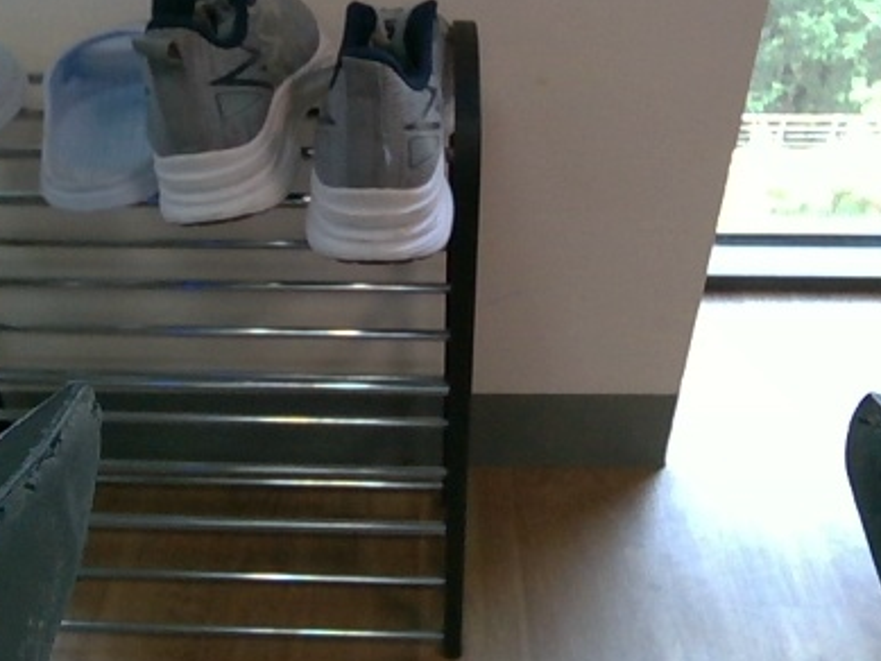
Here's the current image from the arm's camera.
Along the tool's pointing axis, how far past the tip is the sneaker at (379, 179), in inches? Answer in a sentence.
Looking down the gripper's axis, the fingertips are behind the sneaker at (379, 179) by 14 in.
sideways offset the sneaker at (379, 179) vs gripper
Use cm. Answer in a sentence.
The horizontal offset in the image from the tool tip to the sneaker at (379, 179) is 2 cm to the left.
